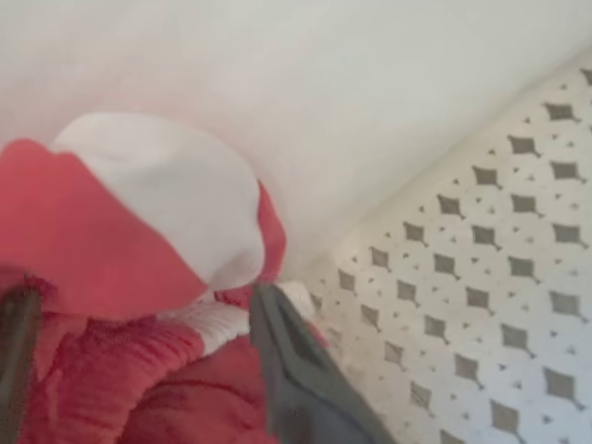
From the lens, pixel (104, 31) is about 0.118 m away.
The z-distance from the camera to pixel (301, 7) is 0.129 m.
The range from the camera to pixel (7, 116) is 0.122 m.
Along the camera's viewing axis, pixel (125, 82) is 0.126 m out.
Judging by eye, pixel (197, 76) is 0.132 m from the camera.
